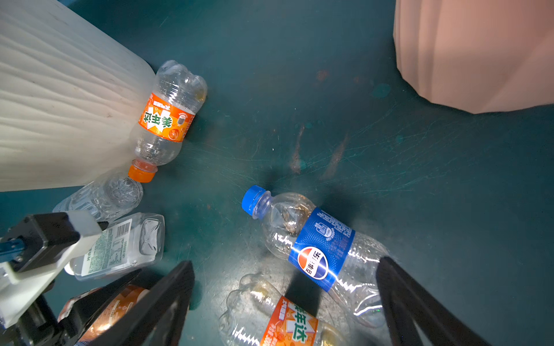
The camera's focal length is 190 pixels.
The real-world distance between the orange-capped bottle near x=166, y=120 and the blue-labelled bottle near x=317, y=248 is approximately 223 millimetres.
Seen from the camera, the blue-labelled bottle near x=317, y=248 lies at a depth of 165 millimetres.
Seen from the camera, pixel x=180, y=139 lies at a depth of 267 millimetres.
The distance from the camera to the orange-capped bottle near x=166, y=120 is 244 millimetres.
The scene depth at pixel x=462, y=298 is 175 millimetres.
Pixel x=453, y=42 lies at roughly 112 millimetres from the camera.
